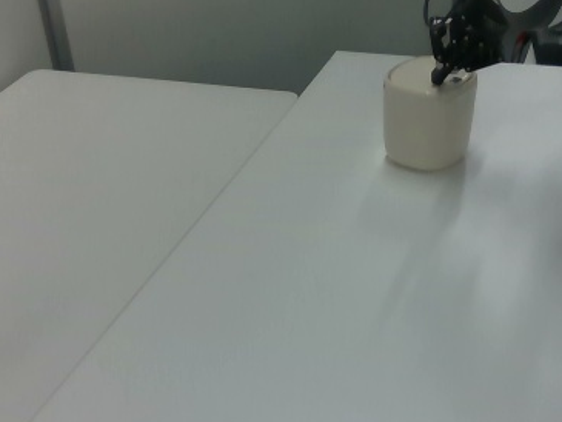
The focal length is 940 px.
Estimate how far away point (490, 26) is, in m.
1.294
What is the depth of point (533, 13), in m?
1.108
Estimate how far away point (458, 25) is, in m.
1.328
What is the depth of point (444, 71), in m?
1.404
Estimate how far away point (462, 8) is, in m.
1.313
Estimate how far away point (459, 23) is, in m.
1.325
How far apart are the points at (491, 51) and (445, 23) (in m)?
0.088
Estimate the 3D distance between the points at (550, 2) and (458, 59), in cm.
29.6
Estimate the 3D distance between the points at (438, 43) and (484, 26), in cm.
8.2
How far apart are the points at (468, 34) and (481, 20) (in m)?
0.045
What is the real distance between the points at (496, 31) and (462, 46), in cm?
6.4
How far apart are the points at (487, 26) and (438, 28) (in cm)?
7.4
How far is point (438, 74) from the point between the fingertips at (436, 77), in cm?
2.0
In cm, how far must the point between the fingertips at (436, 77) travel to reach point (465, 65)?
5.4
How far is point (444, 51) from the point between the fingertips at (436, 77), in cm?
5.6
